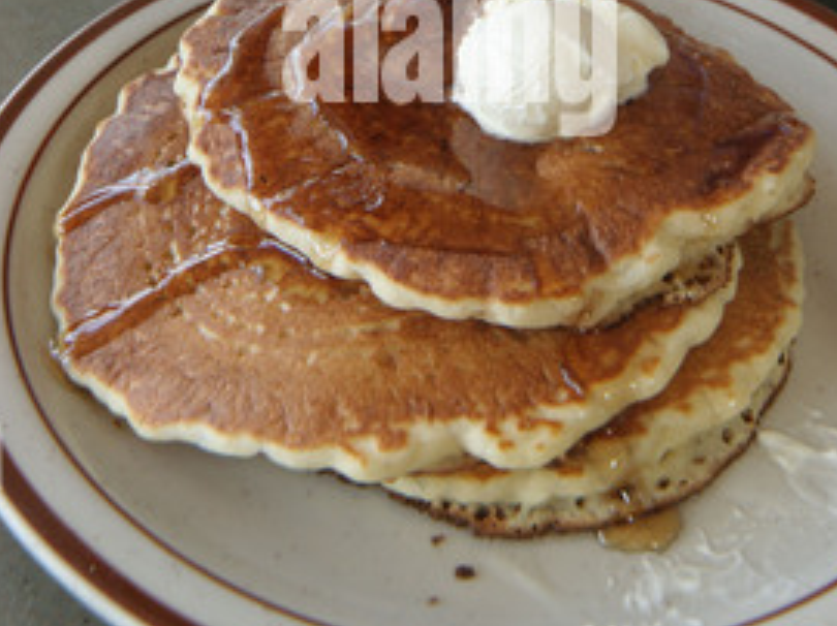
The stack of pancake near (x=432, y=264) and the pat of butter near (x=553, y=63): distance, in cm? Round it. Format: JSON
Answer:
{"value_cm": 6}
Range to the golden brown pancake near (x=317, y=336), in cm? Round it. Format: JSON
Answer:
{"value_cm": 39}
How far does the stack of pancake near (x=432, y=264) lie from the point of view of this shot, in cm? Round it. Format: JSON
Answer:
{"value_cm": 39}
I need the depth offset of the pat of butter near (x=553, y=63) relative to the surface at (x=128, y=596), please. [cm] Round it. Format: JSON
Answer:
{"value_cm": 6}
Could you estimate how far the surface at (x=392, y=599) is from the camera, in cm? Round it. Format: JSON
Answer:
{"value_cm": 37}
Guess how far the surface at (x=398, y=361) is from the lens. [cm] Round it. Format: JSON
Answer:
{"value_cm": 39}
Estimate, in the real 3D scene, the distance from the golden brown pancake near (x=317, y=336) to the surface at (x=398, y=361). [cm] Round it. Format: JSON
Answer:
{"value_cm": 2}
